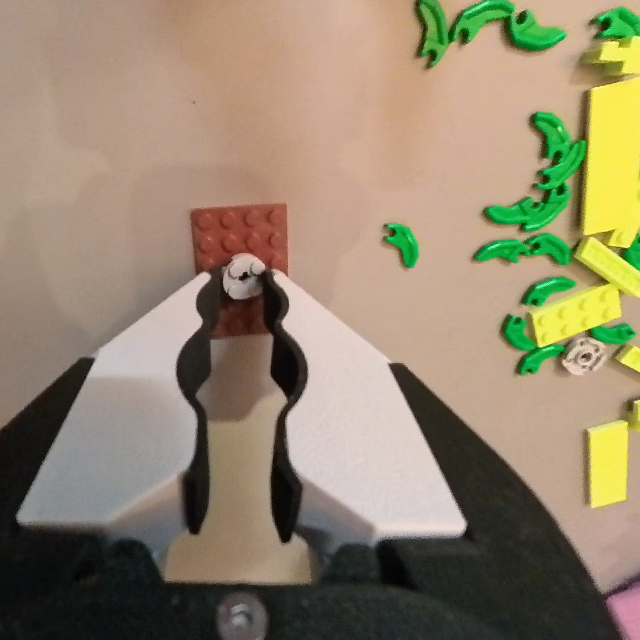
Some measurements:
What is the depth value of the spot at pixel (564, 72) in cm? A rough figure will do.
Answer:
16 centimetres
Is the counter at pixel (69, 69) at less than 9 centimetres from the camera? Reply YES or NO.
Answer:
NO
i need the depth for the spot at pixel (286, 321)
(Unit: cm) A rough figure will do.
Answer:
11 centimetres
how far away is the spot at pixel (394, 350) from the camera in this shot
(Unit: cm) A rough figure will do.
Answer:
19 centimetres
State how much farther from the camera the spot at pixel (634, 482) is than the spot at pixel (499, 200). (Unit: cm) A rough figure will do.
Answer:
8 centimetres
